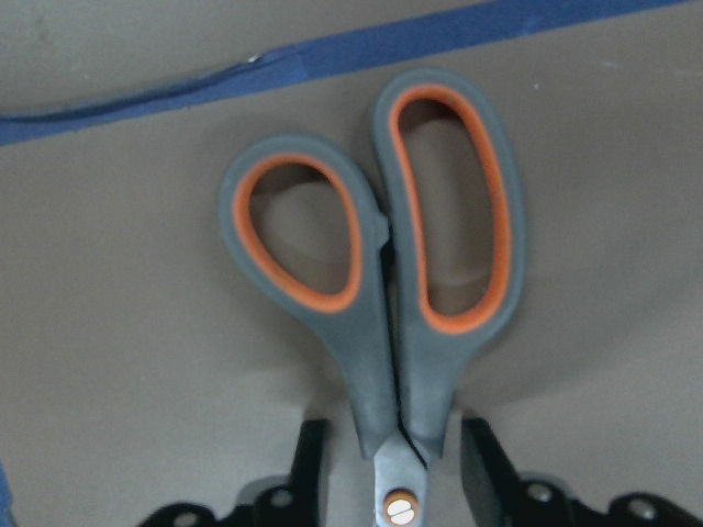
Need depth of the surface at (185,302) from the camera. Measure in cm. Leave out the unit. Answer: 14
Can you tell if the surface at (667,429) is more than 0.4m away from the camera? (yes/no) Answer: no
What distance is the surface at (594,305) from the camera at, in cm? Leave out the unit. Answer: 14
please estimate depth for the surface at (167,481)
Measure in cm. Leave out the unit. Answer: 15
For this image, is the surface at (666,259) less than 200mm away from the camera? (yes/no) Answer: yes
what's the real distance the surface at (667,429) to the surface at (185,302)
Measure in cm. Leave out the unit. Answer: 15
